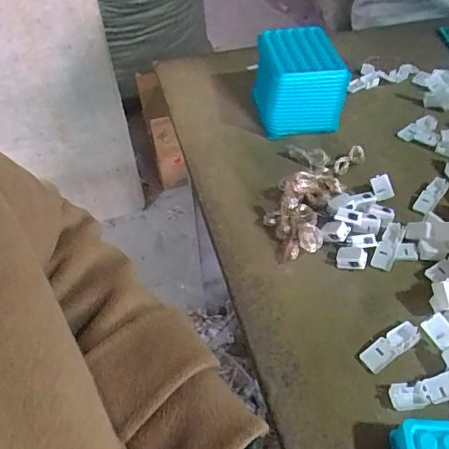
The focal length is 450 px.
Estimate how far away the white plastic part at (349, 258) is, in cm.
43.1
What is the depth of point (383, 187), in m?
0.48
